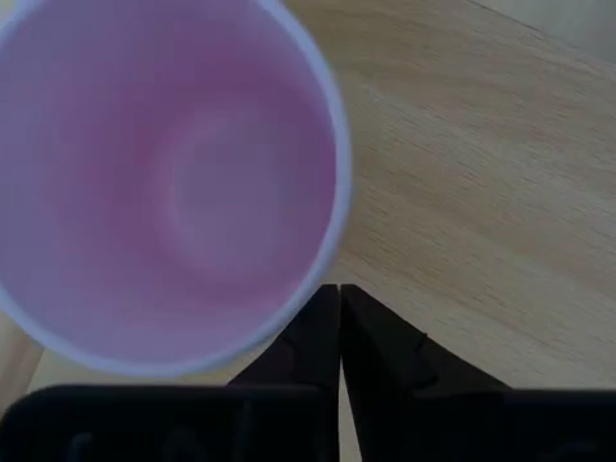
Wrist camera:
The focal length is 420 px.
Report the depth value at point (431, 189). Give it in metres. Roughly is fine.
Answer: 0.17 m
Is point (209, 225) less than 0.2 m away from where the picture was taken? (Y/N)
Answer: Y
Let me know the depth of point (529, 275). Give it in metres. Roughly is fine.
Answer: 0.17 m
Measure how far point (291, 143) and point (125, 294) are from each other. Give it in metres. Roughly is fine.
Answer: 0.09 m
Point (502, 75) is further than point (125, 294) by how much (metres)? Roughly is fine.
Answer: 0.05 m
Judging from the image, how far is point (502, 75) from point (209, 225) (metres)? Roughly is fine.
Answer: 0.13 m
